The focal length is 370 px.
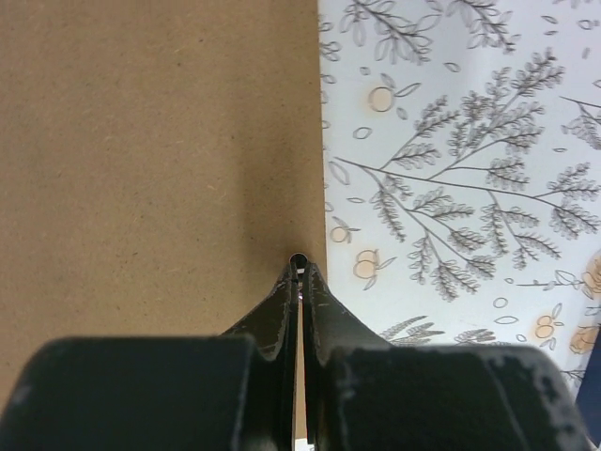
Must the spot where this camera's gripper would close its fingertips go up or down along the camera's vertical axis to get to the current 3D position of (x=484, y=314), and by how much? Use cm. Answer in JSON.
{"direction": "down", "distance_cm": 2.2}

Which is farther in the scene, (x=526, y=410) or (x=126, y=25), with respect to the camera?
(x=126, y=25)

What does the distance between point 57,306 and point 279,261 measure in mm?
93

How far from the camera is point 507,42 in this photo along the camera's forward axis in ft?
0.431

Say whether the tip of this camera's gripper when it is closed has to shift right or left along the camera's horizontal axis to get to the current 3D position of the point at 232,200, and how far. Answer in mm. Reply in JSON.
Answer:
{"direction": "left", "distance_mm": 26}

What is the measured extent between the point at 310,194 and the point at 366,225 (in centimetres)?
2.7

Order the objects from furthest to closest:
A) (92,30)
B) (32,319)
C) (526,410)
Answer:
(32,319), (92,30), (526,410)

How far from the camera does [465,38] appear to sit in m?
0.129

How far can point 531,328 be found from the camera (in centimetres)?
17.9

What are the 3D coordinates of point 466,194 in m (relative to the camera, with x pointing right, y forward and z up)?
(0.066, 0.151, 0.013)

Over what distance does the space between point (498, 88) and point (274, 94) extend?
0.084m

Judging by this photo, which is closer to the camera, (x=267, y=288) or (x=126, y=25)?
(x=126, y=25)

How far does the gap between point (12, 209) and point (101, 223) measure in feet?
0.102

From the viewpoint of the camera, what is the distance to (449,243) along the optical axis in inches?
6.23

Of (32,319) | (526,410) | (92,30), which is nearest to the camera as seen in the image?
(526,410)

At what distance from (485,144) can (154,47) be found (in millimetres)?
126

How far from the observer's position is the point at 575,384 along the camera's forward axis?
0.195 m

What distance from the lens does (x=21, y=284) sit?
0.473 feet

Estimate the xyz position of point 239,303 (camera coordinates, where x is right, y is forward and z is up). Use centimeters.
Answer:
(-2.8, 15.7, -3.3)

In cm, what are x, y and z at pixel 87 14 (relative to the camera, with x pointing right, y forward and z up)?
(-7.0, 11.6, 6.8)

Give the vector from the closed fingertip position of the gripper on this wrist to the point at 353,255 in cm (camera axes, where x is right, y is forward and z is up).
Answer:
(2.2, 0.7, 0.8)

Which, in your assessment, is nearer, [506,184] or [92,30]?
[92,30]

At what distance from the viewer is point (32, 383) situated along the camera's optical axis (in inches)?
1.23

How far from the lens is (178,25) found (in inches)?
4.72

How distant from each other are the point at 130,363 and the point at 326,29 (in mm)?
124

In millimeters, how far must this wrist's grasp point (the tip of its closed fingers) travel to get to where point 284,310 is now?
53

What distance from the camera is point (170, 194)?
13.9cm
